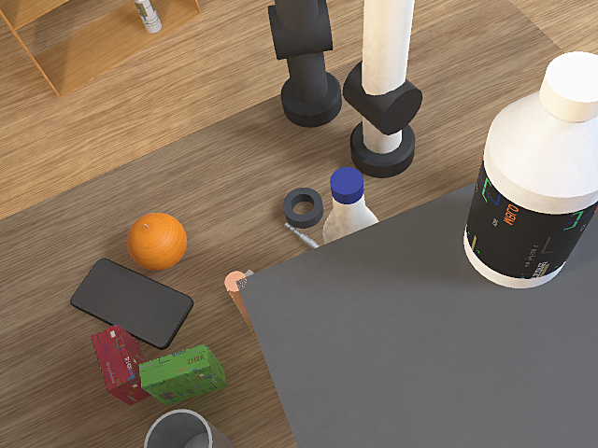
As seen in the photo, which lies farther from the camera: the bottle at [537, 178] or the plug at [303, 237]?
a: the plug
b: the bottle
a

As seen in the photo, which lies farther from the camera: the point at [42, 276] or the box at [120, 363]?
a: the point at [42, 276]
b: the box at [120, 363]
a

As seen in the photo, which lies farther from the camera: the point at [214, 157] or the point at [434, 273]?
a: the point at [434, 273]
b: the point at [214, 157]
b

As seen in the photo, which lies farther from the camera: the point at [363, 167] or the point at [548, 380]?
a: the point at [363, 167]
b: the point at [548, 380]
a

What's the depth of the point at [455, 303] in this frame?
a: 24.1 cm
b: 38.3 cm
b

How far off is the point at [537, 371] from whoever took this picture?
a: 69.8 cm
b: 35.6 cm
b

How far do you reckon the bottle at [537, 178] is from the plug at [303, 237]?
a: 78.4 cm
b: 30.6 cm
c: 19.1 cm
d: 48.9 cm
d

